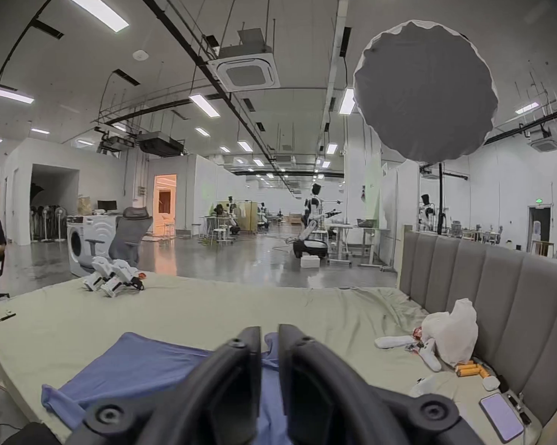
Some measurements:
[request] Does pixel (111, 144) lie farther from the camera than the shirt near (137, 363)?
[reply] yes
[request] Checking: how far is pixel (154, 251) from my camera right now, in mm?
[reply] roughly 4504 mm
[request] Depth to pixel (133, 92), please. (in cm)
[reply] roughly 547.8 cm
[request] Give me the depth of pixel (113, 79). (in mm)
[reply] roughly 4586 mm
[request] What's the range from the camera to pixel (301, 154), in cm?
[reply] roughly 811.2 cm
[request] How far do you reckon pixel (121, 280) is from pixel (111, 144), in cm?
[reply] roughly 783.5 cm
